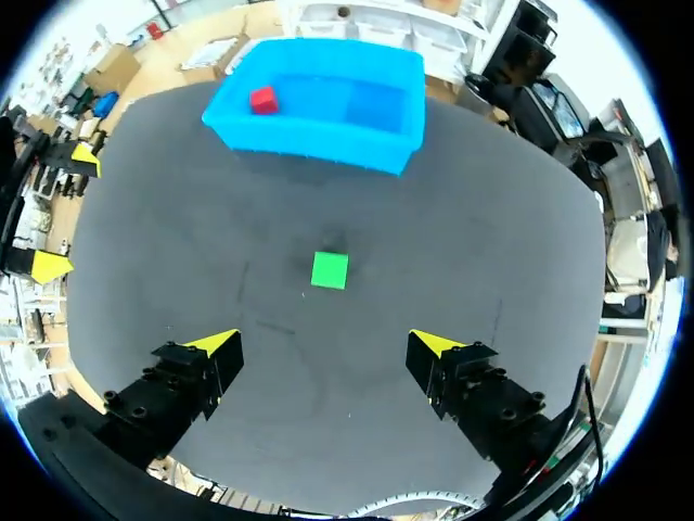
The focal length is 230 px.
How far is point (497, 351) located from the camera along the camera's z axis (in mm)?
207

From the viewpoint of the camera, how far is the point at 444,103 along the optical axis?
9.95 inches

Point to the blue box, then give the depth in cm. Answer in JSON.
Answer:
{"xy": [316, 152], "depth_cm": 23.2}

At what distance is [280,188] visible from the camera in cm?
24.1

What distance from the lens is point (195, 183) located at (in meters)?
0.246

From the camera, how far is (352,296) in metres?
0.223

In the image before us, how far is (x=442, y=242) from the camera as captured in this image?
0.745 feet

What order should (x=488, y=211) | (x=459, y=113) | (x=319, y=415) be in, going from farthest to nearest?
(x=459, y=113)
(x=488, y=211)
(x=319, y=415)

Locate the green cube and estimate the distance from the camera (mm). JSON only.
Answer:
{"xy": [331, 270], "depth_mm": 199}

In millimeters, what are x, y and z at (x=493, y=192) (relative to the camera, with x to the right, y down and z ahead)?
(203, -77, 232)

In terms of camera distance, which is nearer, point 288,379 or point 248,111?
point 288,379

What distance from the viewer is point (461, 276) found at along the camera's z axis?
221 mm

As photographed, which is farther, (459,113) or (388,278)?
(459,113)

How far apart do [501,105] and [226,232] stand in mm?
1257

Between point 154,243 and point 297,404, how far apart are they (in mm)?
269

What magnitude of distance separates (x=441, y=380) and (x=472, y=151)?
287 mm

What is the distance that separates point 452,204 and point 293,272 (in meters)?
0.191

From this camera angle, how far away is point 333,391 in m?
0.211

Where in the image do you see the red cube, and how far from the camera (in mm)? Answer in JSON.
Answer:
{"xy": [262, 100], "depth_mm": 227}

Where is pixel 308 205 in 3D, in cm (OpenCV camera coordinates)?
(-2.7, -5.0, 23.7)
